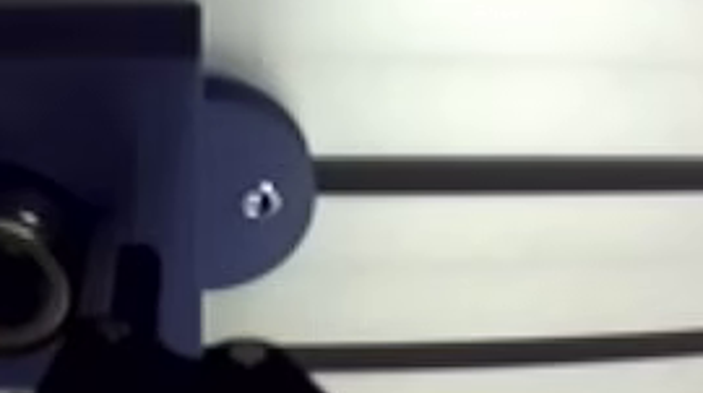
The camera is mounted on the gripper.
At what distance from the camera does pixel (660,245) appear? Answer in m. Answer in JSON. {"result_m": 0.229}
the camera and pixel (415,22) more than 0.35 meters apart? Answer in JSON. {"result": false}
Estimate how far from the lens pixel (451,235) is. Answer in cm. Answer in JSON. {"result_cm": 21.9}
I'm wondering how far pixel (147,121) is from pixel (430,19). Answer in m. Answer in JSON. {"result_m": 0.060}
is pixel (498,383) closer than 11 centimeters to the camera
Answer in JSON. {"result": false}
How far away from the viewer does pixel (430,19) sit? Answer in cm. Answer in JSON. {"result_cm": 19.2}
